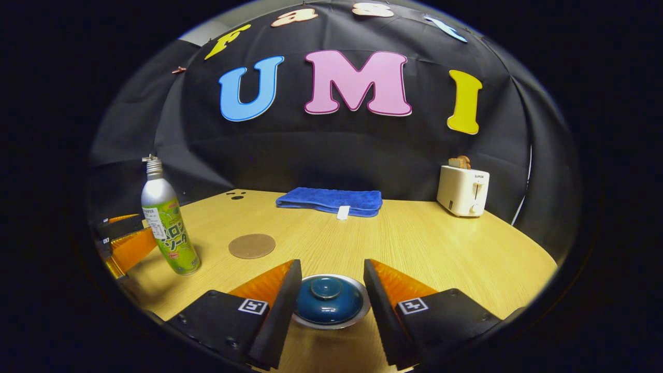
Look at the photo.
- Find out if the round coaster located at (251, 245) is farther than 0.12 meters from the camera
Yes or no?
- yes
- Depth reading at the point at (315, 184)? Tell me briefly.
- 0.679 meters from the camera.
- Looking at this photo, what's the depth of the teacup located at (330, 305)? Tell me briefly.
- Close to 0.101 meters.
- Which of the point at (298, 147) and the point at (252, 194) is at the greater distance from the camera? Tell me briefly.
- The point at (252, 194).
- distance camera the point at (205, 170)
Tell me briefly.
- Approximately 0.691 meters.
